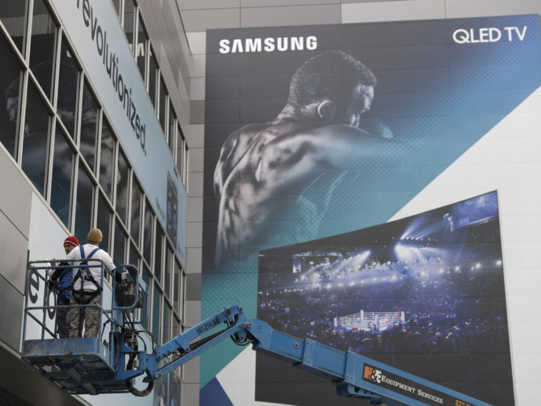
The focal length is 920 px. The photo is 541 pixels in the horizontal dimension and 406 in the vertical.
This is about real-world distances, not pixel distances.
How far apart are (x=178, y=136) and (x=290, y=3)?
21.6 ft

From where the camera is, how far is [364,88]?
2951 centimetres

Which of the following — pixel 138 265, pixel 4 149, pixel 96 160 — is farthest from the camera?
pixel 138 265

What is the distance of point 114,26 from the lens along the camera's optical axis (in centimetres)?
1877

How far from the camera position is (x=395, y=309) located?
1074 inches

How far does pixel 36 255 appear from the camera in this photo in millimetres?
12819

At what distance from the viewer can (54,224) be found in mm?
13781

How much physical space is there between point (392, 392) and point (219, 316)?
3.66m

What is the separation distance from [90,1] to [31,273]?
6538 millimetres

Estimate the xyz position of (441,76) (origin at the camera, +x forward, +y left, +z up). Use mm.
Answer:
(29477, -5448, 4043)

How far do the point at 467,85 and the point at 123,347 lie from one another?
64.4 feet

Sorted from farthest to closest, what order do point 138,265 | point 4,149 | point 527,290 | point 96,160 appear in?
point 527,290 → point 138,265 → point 96,160 → point 4,149

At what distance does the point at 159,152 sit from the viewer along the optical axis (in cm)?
2379

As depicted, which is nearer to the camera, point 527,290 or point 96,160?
point 96,160

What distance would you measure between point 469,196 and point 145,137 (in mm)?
11122

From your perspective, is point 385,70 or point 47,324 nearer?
point 47,324

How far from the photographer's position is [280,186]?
2873 cm

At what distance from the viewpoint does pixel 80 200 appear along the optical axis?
15547 mm

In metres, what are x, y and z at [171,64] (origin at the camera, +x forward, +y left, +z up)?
(26.20, 2.82, 3.96)

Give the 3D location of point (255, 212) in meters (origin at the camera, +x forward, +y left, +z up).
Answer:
(28.54, 0.46, -0.28)

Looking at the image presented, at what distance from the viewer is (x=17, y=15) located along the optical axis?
1281 cm

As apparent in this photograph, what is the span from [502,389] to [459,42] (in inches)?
436
